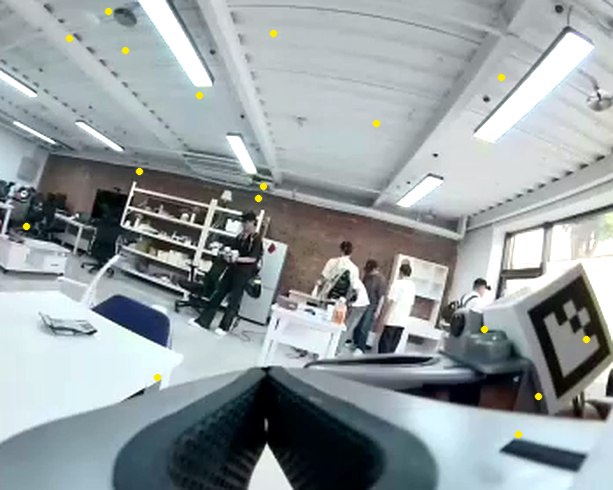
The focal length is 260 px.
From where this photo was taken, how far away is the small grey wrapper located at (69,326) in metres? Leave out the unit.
0.53
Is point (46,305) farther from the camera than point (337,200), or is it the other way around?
point (337,200)
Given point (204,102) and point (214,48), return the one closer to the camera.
point (214,48)
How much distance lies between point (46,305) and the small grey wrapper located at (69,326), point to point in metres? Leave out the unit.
0.21
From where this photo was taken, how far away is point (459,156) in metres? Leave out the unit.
3.01
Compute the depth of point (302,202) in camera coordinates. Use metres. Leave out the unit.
4.96
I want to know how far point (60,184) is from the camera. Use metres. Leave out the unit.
4.19
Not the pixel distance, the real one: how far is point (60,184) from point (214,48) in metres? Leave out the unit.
5.06
